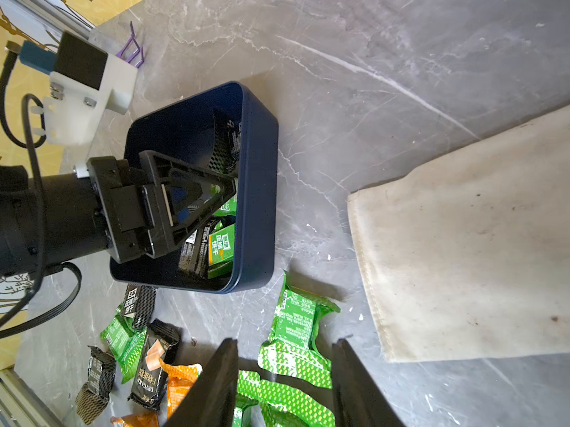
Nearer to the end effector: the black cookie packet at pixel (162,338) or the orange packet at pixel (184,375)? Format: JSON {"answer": "orange packet"}
